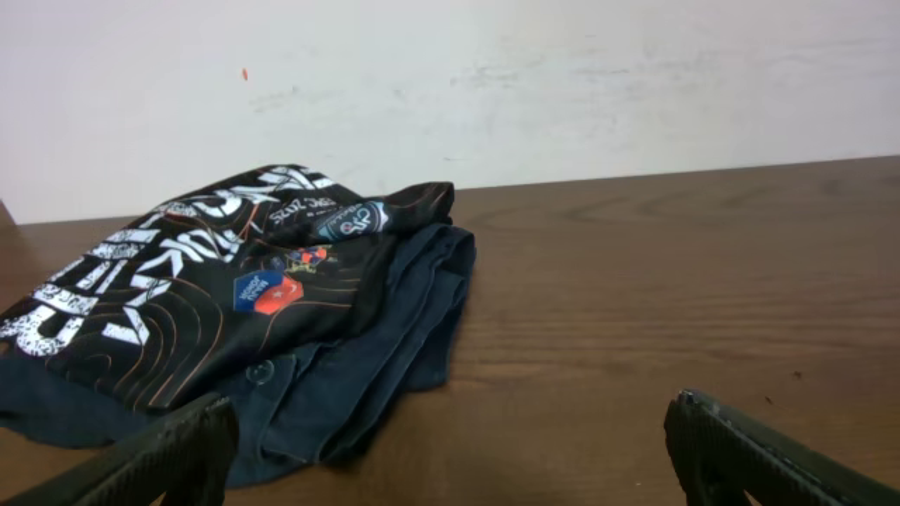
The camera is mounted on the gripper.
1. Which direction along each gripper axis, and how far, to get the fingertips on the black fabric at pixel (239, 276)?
left 5.0 inches, down 2.3 inches, forward 6.6 inches
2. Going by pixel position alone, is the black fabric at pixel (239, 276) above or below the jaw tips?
above
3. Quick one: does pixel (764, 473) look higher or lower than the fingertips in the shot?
lower
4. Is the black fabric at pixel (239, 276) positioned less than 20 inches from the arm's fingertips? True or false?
true
